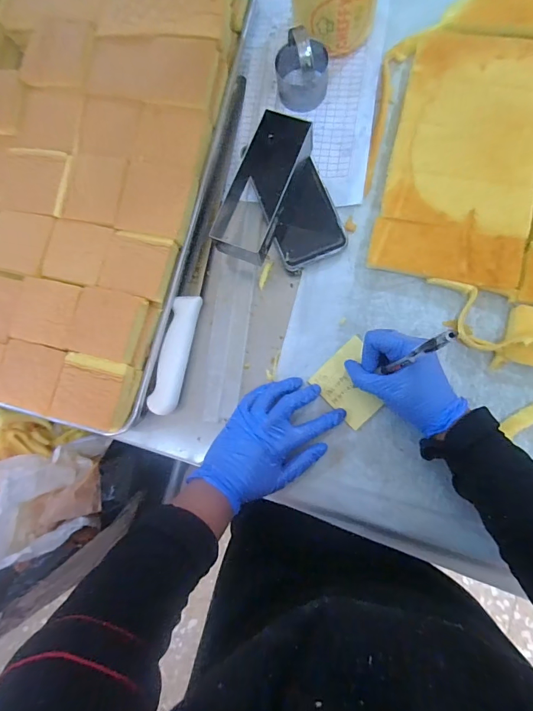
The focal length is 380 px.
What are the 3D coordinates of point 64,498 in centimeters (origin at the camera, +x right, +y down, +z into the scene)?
(-26.3, 18.6, 49.4)

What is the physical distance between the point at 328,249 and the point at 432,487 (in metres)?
0.281

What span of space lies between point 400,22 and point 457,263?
0.316 m

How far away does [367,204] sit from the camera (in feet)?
1.466

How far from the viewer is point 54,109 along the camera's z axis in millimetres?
447

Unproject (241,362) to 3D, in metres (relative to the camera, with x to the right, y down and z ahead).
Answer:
(-0.030, 0.009, 0.456)

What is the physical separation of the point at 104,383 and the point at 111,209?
0.201 meters

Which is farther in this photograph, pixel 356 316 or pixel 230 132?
pixel 230 132

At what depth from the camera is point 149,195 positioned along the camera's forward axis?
0.432 meters

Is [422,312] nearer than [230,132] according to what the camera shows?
Yes

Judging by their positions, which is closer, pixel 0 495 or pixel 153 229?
pixel 153 229

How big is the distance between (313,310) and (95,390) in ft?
0.838

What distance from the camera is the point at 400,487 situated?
405mm

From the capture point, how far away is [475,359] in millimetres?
413

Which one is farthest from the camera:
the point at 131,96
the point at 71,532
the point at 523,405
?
the point at 71,532

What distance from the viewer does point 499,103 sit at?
1.378ft

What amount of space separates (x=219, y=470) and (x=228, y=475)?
0.037 feet

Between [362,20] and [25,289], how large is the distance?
0.498 meters

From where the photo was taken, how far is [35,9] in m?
0.468

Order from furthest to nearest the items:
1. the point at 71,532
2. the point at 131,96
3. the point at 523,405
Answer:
the point at 71,532
the point at 131,96
the point at 523,405

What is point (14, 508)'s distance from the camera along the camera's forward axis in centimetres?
48.3

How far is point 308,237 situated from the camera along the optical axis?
17.40 inches

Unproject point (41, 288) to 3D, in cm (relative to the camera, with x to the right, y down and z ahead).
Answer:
(-25.1, -7.4, 42.3)
